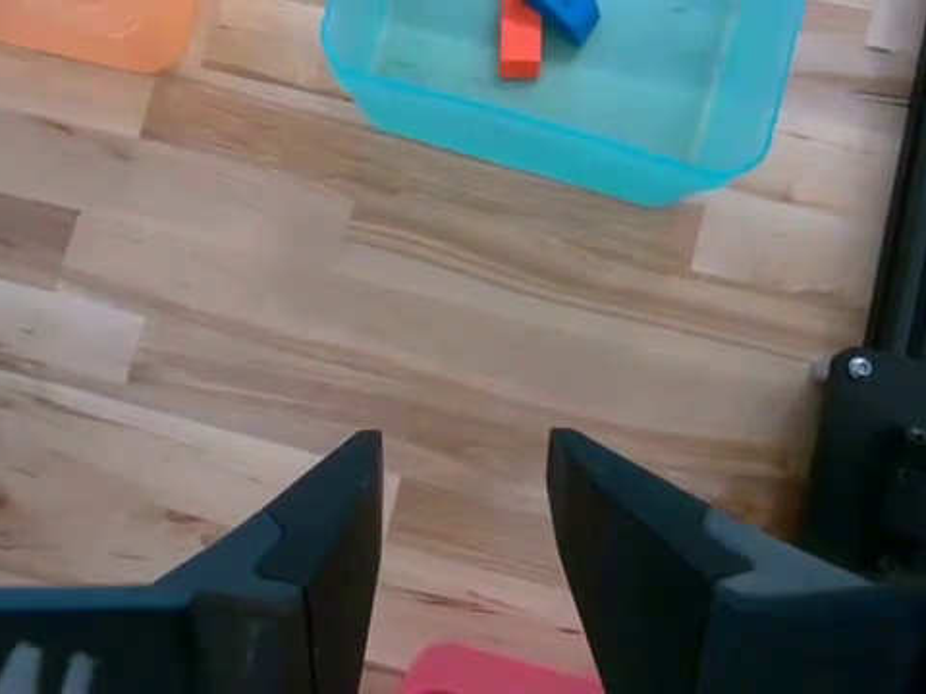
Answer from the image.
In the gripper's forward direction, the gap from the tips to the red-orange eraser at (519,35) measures 25.2 centimetres.
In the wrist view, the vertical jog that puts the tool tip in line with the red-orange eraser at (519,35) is 9.3 centimetres up.
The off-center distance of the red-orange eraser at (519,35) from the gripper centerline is 4.1 centimetres right.
